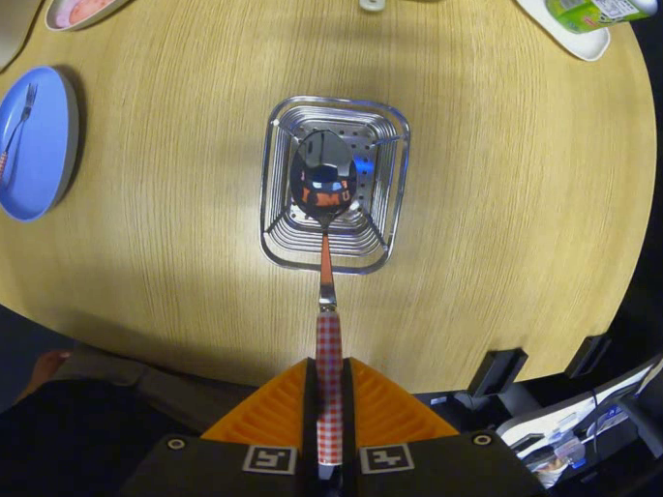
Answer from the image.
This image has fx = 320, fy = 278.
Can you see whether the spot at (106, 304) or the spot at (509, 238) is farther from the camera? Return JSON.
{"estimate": "spot at (106, 304)"}
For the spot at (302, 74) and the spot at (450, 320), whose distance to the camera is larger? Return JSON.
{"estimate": "spot at (450, 320)"}
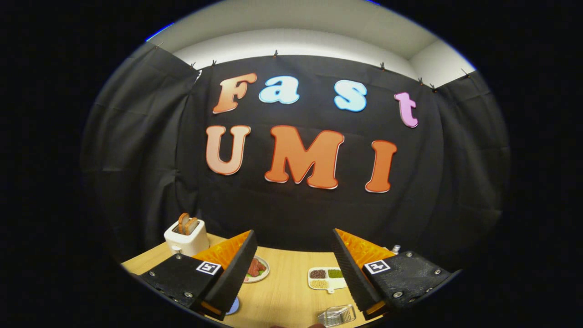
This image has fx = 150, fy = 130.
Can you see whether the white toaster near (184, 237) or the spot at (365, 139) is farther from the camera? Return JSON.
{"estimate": "spot at (365, 139)"}
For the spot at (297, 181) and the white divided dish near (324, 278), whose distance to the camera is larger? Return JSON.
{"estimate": "spot at (297, 181)"}
